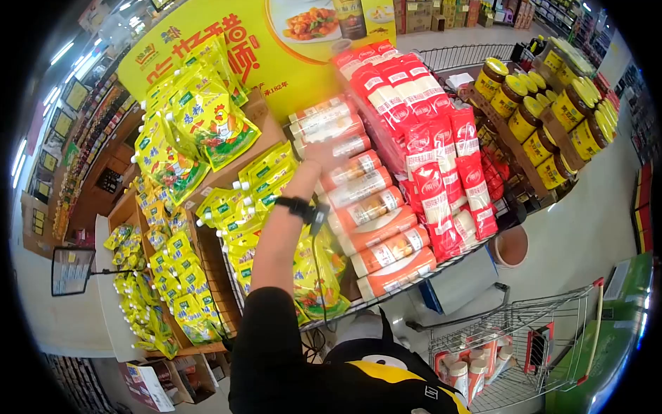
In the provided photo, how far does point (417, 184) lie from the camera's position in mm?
547

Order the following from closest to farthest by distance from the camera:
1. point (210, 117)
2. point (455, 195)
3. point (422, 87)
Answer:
point (210, 117)
point (422, 87)
point (455, 195)

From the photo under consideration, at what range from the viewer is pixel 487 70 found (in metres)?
0.443

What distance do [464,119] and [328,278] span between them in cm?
60.1

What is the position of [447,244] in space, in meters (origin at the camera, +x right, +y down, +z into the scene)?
(0.341, 0.111, 0.566)

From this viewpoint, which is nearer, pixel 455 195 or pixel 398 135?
pixel 398 135

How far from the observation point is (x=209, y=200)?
0.605m

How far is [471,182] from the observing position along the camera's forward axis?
21.31 inches

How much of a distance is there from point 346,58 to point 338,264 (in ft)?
2.236

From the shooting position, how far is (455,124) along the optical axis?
0.508 meters

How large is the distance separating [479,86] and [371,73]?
1.243ft

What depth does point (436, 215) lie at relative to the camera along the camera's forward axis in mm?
550

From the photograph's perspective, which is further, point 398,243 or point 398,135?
point 398,243

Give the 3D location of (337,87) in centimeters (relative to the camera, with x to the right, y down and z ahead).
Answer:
(2.4, -47.6, 77.2)

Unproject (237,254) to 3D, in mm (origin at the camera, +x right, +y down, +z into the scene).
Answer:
(-299, 150, 635)

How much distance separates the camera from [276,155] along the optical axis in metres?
0.561

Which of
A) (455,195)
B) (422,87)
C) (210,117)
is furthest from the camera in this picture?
(455,195)

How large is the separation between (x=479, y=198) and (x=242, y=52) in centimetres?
89.1

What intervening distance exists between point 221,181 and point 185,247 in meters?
0.355

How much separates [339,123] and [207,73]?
454 millimetres

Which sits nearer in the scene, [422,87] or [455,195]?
[422,87]

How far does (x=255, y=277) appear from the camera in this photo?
1.093 feet

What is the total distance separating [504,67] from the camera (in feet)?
1.323
